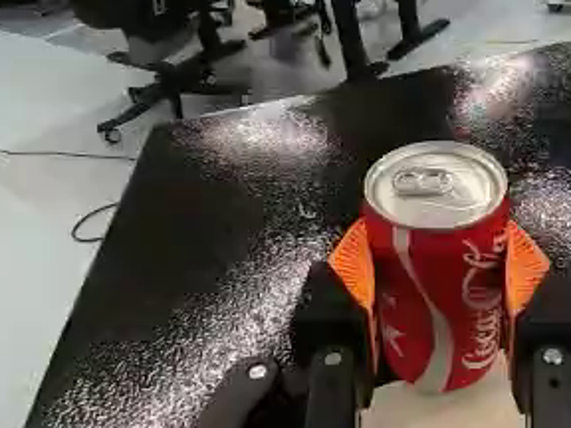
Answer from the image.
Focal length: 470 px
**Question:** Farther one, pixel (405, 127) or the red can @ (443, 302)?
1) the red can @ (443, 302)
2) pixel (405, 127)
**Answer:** 2

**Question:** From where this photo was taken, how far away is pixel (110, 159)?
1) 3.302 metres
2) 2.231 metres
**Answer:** 2

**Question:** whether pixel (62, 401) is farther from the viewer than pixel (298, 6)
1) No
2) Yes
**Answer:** 1

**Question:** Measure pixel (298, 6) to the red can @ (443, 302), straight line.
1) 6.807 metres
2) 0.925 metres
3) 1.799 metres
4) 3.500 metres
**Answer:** 4

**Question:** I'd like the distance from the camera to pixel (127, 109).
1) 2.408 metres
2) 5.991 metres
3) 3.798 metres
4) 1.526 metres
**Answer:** 1

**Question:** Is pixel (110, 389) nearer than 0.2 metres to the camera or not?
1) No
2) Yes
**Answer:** 1

